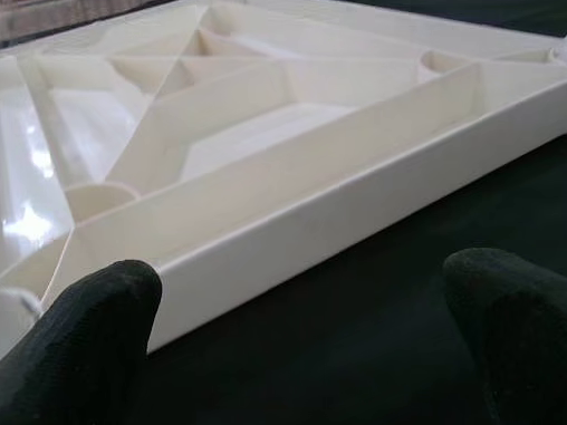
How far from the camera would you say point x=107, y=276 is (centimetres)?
Around 8.2 cm.

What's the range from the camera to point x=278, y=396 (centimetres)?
Maybe 14.9 cm.

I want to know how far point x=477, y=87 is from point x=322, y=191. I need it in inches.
Roughly 5.7 in in a straight line.

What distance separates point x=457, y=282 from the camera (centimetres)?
Point x=457, y=282 sits about 9.3 cm away.

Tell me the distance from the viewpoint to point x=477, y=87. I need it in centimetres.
Around 26.2 cm.

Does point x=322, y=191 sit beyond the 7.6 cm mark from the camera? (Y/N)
Y

